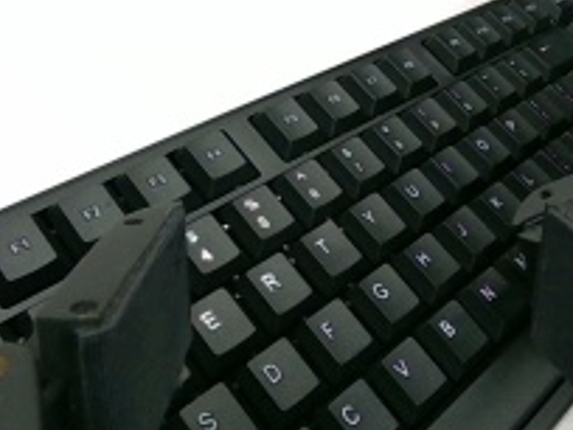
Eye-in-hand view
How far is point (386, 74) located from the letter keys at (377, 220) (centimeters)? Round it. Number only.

7

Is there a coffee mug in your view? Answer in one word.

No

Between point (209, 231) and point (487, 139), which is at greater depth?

point (487, 139)

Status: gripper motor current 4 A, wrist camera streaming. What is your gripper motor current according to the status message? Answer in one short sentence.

The gripper motor current is 4 A.

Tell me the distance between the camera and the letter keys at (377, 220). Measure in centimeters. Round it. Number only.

18

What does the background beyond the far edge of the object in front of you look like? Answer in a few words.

Plain, bright white

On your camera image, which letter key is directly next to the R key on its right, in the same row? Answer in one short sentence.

The T key is directly to the right of the R key.

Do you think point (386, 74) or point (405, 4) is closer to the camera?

point (386, 74)

